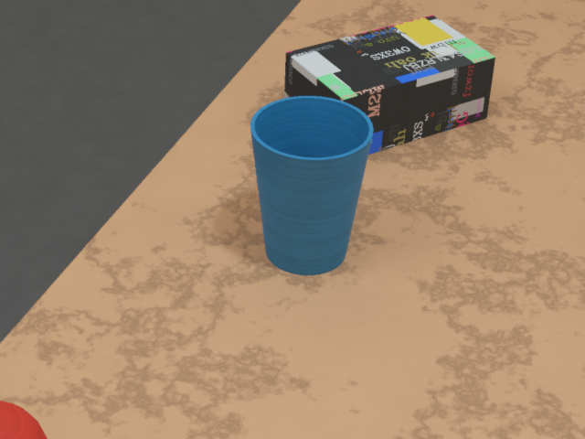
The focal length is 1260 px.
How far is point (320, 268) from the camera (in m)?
0.946
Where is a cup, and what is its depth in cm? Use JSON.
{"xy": [309, 187], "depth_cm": 89.0}
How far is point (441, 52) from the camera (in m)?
1.112
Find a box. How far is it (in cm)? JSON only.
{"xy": [398, 79], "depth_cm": 107.0}
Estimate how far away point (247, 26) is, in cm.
295.8
